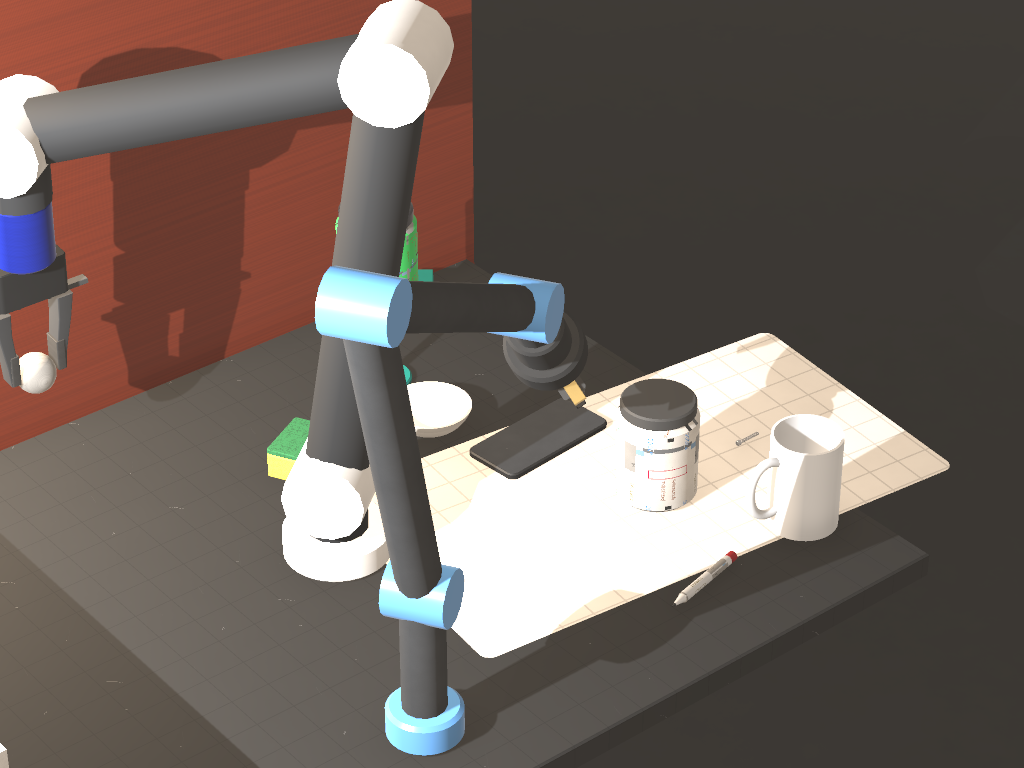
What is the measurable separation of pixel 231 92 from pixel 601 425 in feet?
2.25

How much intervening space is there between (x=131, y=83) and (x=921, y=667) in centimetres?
168.9

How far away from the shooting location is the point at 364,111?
8.214 feet

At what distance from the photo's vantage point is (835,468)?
2.83 meters

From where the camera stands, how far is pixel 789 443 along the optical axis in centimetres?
288.1

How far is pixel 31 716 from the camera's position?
263.1 cm

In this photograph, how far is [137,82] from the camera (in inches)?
101.56

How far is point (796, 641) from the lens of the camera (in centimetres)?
275.8

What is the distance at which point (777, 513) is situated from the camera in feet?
9.39

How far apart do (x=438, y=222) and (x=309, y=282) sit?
19.0 centimetres

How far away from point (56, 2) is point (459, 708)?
2.737 feet

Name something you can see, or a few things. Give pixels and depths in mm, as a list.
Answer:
- mug (801,478): 2821 mm
- ball (37,372): 2789 mm

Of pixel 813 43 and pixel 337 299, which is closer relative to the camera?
pixel 337 299

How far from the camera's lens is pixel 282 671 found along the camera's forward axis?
8.817 feet

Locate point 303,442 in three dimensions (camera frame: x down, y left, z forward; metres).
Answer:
(0.063, 0.224, 2.953)

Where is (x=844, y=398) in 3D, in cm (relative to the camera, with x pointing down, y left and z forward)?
(1.6, -37.4, 308.8)

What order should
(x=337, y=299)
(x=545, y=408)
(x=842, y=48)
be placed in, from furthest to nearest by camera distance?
(x=842, y=48), (x=545, y=408), (x=337, y=299)

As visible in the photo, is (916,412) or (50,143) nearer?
(50,143)
